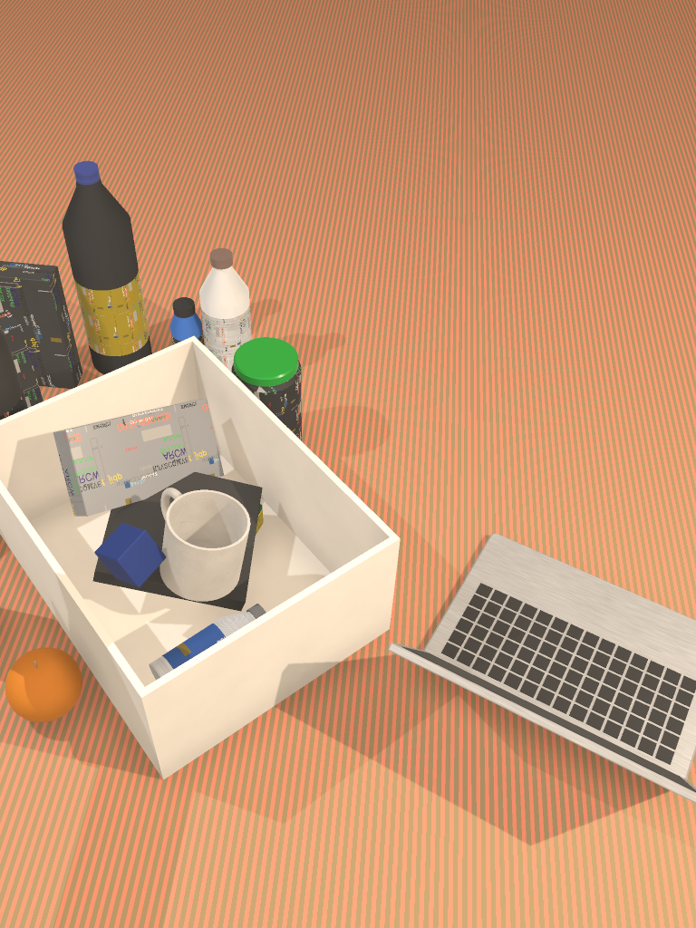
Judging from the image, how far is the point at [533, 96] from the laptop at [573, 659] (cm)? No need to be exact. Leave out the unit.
141
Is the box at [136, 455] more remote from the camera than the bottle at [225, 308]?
no
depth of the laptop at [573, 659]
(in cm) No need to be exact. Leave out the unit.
104
